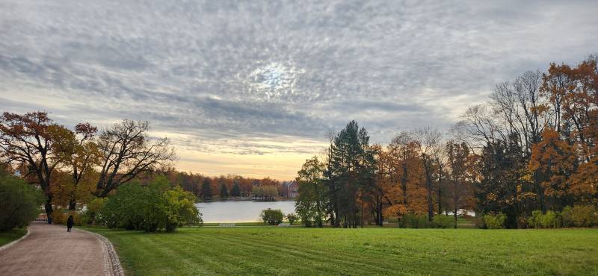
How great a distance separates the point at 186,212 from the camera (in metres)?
24.0

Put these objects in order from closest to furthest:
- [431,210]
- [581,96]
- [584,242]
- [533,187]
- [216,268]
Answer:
[216,268] → [584,242] → [581,96] → [533,187] → [431,210]

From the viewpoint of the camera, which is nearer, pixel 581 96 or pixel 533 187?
pixel 581 96

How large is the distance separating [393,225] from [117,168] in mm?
34683

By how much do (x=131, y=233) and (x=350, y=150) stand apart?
2662 centimetres

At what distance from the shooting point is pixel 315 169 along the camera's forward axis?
4322cm

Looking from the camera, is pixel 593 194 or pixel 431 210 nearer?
pixel 593 194

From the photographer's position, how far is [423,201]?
38.0 metres

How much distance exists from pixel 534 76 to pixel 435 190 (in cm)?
1755

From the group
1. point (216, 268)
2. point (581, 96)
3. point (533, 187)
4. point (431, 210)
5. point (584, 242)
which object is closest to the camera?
point (216, 268)

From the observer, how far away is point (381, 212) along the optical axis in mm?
43688

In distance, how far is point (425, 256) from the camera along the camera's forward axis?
39.2 ft

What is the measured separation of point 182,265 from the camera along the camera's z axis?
11.1 metres

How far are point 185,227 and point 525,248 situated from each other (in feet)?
99.2

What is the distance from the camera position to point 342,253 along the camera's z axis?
12750 millimetres

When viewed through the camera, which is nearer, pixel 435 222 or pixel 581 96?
pixel 581 96

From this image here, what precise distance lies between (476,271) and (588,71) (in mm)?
24320

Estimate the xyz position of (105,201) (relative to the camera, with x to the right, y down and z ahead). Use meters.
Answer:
(-17.01, 5.63, 29.86)

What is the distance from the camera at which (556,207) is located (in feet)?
97.9

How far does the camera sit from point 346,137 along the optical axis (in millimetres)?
42469

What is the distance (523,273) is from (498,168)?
1062 inches

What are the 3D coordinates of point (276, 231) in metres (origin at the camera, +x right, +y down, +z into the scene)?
(-1.58, 6.72, 24.30)

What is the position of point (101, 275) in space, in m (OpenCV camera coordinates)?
(-5.90, 4.12, 10.12)
